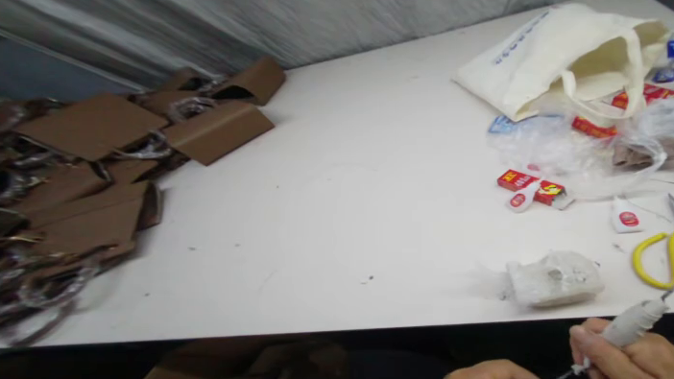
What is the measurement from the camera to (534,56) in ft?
1.724

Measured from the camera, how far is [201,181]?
0.968 m

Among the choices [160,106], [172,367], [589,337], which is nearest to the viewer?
[589,337]

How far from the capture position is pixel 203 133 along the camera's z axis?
0.974 m

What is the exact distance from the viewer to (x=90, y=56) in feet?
5.337

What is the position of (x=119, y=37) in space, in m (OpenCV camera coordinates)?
(-0.692, -0.709, 1.486)

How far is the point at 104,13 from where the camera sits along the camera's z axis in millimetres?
1430

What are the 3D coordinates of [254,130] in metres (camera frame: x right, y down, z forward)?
(-0.201, -0.214, 1.010)

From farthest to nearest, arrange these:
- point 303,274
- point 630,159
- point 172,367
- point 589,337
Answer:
point 172,367, point 303,274, point 630,159, point 589,337

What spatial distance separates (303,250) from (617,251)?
0.497 meters

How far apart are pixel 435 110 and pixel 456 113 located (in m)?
0.067

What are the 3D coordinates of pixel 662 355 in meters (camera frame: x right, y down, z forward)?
(0.227, 0.163, 0.145)

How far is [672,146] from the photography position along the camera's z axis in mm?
298

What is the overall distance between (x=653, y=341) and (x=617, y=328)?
2.9 centimetres

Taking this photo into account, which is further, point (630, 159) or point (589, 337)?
point (630, 159)

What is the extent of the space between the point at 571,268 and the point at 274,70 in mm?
1298

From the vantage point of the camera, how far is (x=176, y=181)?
103.1cm

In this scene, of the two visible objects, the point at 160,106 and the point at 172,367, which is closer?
the point at 172,367

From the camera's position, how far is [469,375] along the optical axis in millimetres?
223

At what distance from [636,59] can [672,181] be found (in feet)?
1.020

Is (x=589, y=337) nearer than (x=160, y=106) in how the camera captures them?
Yes

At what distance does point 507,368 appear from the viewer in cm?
21.9

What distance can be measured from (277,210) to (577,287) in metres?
0.591
